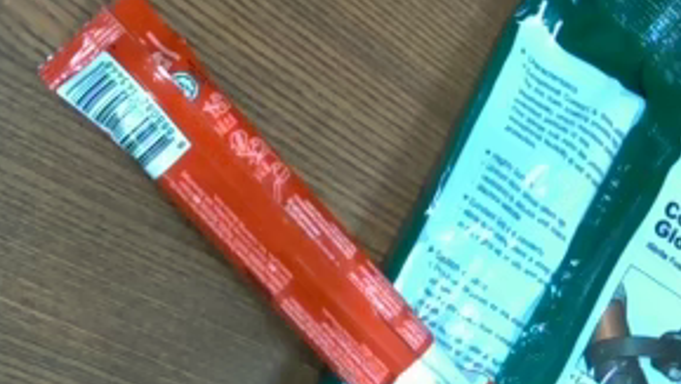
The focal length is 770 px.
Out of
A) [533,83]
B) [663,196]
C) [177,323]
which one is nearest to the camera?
[177,323]

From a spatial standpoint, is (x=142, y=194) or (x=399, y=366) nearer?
(x=142, y=194)

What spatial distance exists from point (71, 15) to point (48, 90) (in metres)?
0.020

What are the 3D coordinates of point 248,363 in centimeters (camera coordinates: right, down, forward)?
(-2.6, 4.9, 21.5)

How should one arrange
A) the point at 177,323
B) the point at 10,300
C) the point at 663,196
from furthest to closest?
the point at 663,196, the point at 177,323, the point at 10,300

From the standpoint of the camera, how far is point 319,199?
0.220m

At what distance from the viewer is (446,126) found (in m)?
0.238

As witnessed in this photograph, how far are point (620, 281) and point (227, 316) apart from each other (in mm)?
127

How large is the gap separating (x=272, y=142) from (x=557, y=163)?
90 mm

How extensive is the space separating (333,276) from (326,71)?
5.8 centimetres

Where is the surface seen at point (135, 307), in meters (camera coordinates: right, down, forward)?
(-0.055, 0.031, 0.198)

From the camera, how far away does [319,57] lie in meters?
0.217

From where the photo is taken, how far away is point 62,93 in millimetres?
185

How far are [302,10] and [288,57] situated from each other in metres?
0.014

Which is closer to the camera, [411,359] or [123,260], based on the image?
[123,260]

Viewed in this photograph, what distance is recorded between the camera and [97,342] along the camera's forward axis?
0.195m

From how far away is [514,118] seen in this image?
235mm

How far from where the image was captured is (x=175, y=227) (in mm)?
202

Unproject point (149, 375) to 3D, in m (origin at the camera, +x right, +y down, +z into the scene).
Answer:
(-0.052, 0.050, 0.202)

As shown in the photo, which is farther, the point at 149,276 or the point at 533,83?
the point at 533,83

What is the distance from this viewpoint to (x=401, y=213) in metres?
0.233

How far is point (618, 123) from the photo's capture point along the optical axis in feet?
0.825

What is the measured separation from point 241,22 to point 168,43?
22 millimetres
